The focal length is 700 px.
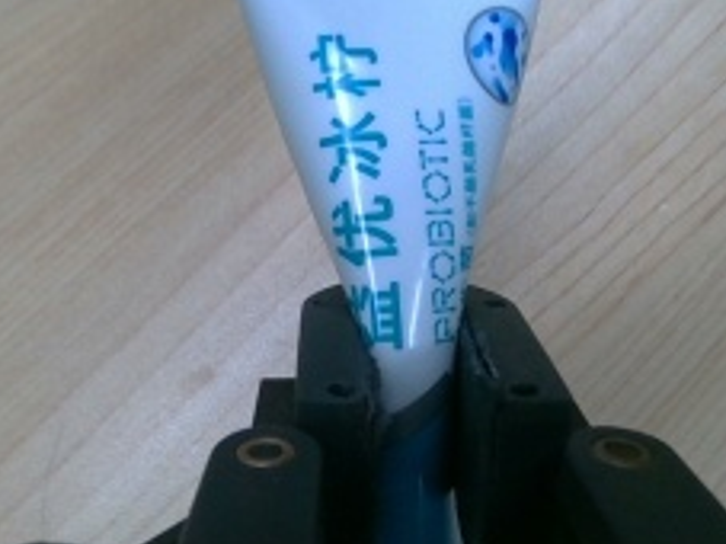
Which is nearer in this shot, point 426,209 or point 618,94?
point 426,209

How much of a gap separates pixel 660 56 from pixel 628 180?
3.1 cm

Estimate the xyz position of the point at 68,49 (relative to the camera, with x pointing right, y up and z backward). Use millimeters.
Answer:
(-77, 58, -181)

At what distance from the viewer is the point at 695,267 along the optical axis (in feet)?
0.537

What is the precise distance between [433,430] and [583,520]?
0.090 feet

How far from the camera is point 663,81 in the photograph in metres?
0.170

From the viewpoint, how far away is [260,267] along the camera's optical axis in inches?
6.70

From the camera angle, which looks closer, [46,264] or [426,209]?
[426,209]

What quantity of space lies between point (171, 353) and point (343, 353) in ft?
0.313

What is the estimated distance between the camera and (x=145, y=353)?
169 mm

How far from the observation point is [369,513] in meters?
0.079

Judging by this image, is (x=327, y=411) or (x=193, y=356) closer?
(x=327, y=411)

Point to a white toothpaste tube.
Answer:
(382, 126)

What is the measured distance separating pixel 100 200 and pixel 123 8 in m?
0.051

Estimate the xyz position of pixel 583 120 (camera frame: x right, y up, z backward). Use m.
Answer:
(0.052, 0.036, -0.170)

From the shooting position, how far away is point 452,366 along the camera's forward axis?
0.300 feet

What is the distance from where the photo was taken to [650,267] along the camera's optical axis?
0.164 meters

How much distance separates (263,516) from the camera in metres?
0.061
